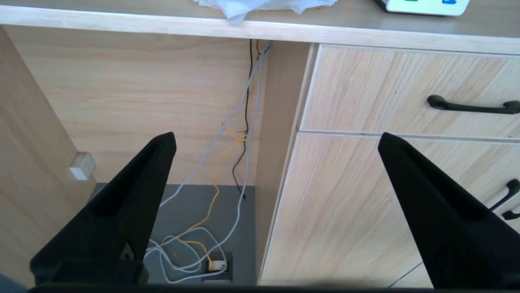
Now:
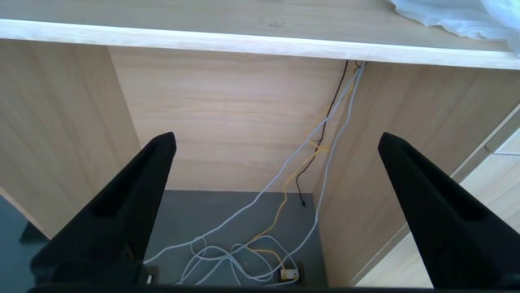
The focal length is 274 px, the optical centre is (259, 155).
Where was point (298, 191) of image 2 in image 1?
[235, 184]
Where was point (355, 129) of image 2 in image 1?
[265, 118]
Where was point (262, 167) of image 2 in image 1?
[198, 159]
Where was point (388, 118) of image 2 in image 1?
[273, 104]
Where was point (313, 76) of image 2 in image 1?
[223, 65]
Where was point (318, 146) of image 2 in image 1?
[242, 136]
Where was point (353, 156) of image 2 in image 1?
[264, 146]
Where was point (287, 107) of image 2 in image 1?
[206, 97]
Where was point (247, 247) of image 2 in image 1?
[179, 238]
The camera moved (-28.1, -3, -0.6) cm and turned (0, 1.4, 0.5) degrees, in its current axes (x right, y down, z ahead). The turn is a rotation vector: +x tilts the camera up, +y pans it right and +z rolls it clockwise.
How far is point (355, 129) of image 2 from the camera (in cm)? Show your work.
In image 1: (265, 118)
Lens distortion: small
With the camera's turn undone = (265, 118) rotated by (0, -1.4, -0.5) degrees = (258, 118)
Disparity in x = 258 - 355 = -97 px
Pixels from centre = 258 - 259 = -1 px
Depth = (focal length · move right - pixels from centre · move ahead) / disparity = (274 · (-28.1) - (-1) · (-0.6)) / (-97) = (-7699.4 - 0.6) / (-97) = -7700 / (-97) = 79.4 cm
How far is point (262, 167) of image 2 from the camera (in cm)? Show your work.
In image 1: (198, 159)
Lens distortion: small
With the camera's turn undone = (198, 159) rotated by (0, -1.4, -0.5) degrees = (191, 160)
Disparity in x = 191 - 262 = -71 px
Pixels from centre = 191 - 259 = -68 px
Depth = (focal length · move right - pixels from centre · move ahead) / disparity = (274 · (-28.1) - (-68) · (-0.6)) / (-71) = (-7699.4 - 40.8) / (-71) = -7740.2 / (-71) = 109.0 cm
